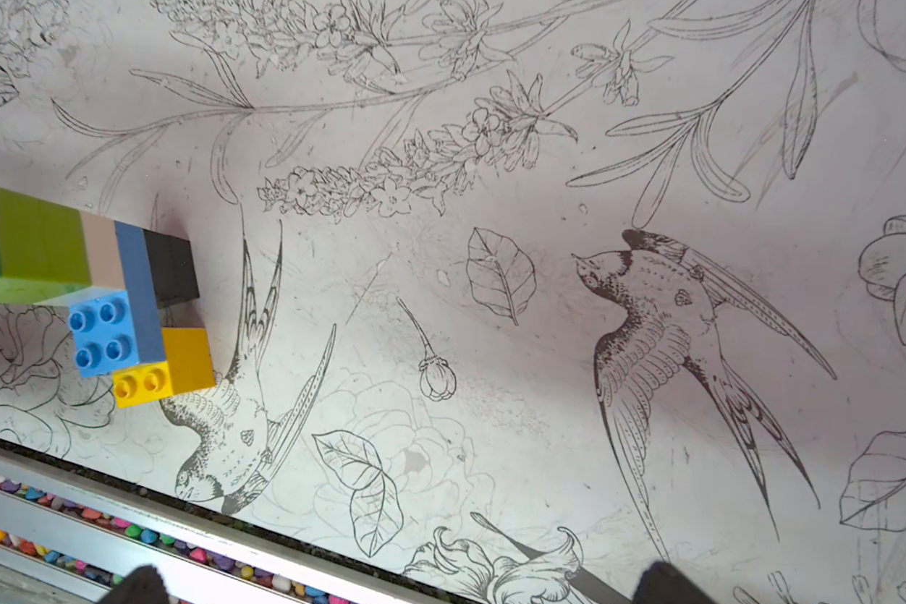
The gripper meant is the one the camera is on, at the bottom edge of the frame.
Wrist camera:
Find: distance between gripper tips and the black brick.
~22.0 cm
